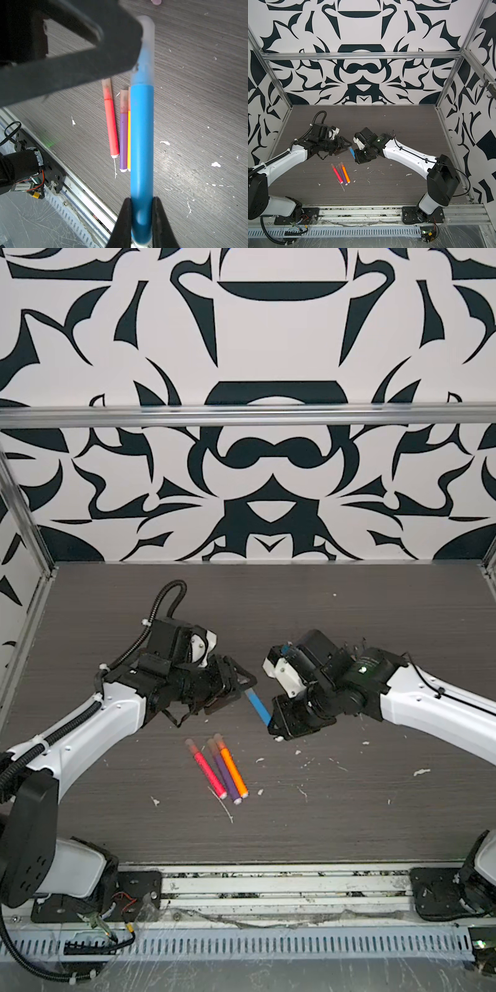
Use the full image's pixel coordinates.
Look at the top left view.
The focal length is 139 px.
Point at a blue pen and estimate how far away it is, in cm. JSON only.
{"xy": [142, 139], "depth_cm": 8.3}
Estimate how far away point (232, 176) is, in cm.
18.5
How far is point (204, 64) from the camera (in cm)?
18.3
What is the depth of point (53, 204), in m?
0.36
